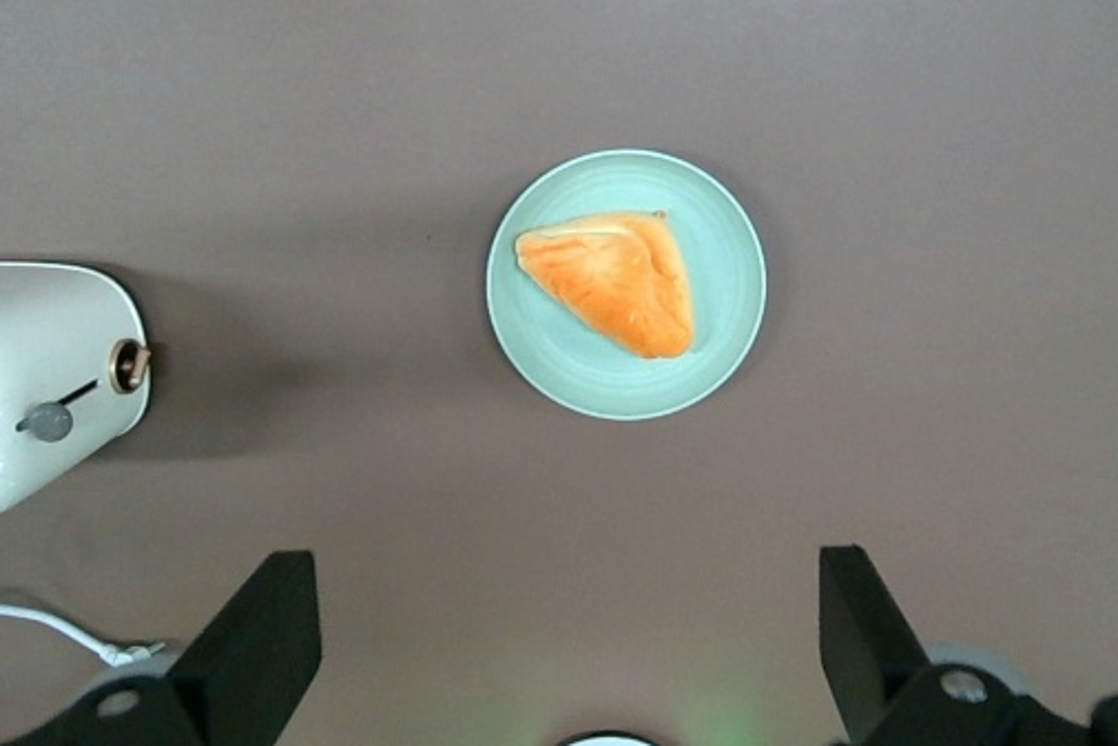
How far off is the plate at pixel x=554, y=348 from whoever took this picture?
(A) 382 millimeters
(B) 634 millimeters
B
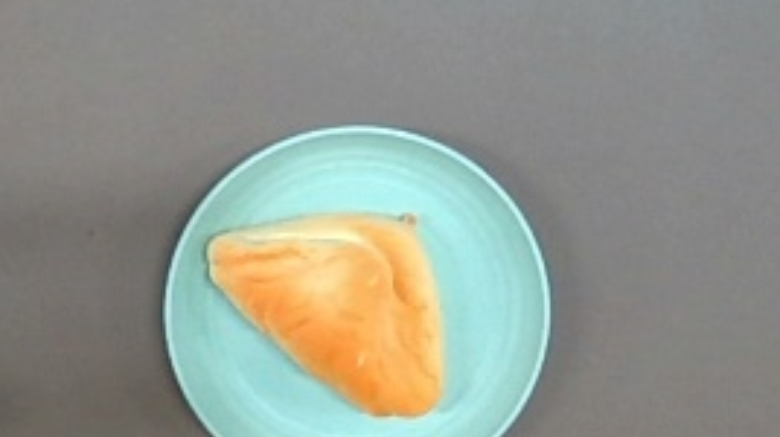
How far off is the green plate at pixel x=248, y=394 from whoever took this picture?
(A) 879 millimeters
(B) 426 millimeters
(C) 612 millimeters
C
